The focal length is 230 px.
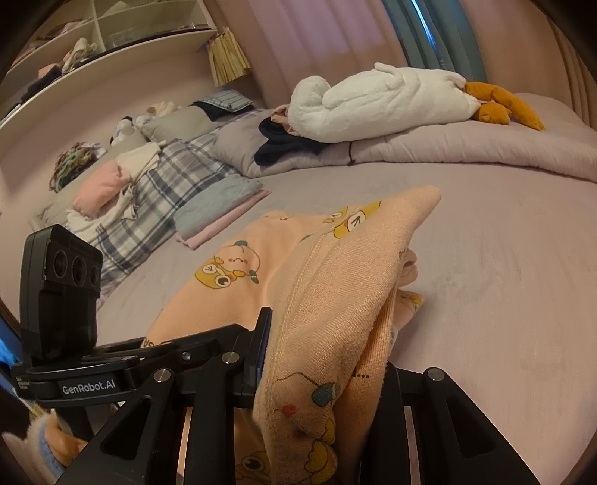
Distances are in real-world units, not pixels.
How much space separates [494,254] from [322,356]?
0.280m

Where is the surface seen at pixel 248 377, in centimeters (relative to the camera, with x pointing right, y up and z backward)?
(-1.7, -4.2, -7.2)

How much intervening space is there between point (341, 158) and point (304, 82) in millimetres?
254

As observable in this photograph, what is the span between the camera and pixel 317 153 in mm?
642

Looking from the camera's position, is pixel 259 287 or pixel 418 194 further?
pixel 259 287

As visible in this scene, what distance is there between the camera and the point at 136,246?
2.065 ft

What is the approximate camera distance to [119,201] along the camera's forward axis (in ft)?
1.965

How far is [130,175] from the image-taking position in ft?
2.150

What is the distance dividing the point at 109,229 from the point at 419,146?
0.952 metres

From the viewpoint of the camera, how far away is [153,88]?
970 mm

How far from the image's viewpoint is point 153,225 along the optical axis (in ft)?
2.179

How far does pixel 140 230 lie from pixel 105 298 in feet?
0.878

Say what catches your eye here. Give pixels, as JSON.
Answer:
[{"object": "bed", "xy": [503, 261]}]

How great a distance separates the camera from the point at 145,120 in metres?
0.959

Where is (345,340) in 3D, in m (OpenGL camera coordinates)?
(0.014, -0.023, -0.062)

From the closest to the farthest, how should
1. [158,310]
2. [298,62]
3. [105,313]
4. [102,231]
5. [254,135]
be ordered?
[158,310]
[105,313]
[102,231]
[254,135]
[298,62]

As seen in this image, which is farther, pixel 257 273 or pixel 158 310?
pixel 158 310

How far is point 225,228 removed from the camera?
571 mm
